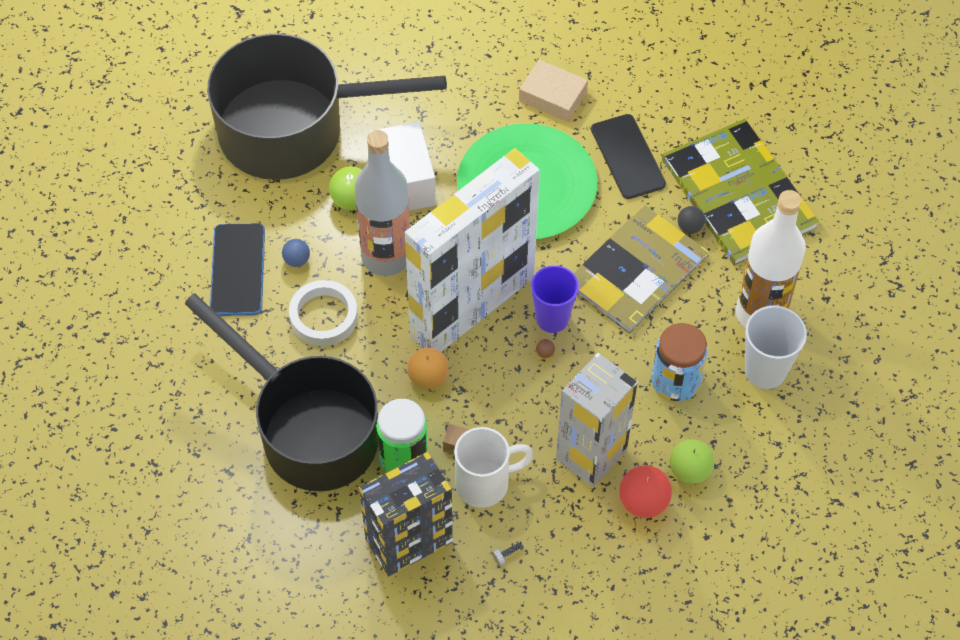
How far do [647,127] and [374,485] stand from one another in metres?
0.83

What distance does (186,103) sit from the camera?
3.06 meters

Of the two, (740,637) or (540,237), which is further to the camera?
(540,237)

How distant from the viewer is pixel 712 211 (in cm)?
293.9

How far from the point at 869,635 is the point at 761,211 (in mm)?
687

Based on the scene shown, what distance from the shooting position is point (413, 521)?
2.54 meters

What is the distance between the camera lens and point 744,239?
2.91m

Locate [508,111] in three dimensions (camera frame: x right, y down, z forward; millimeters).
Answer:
(45, -332, 3054)

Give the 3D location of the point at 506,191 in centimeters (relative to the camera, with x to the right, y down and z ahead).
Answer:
(3.6, -17.6, 263.1)

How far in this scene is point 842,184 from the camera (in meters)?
2.99

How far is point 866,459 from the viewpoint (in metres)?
2.75

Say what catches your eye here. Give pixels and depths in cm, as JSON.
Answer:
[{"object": "phone", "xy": [237, 269], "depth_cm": 289.3}, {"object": "box", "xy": [407, 513], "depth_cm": 251.3}]

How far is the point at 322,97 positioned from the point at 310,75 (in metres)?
0.04

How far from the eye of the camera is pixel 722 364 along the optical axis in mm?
2823

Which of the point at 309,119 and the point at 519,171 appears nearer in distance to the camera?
the point at 519,171

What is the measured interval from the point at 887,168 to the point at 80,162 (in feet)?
4.14

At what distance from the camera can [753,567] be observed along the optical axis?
266.1 centimetres

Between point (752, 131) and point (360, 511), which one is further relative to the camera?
point (752, 131)
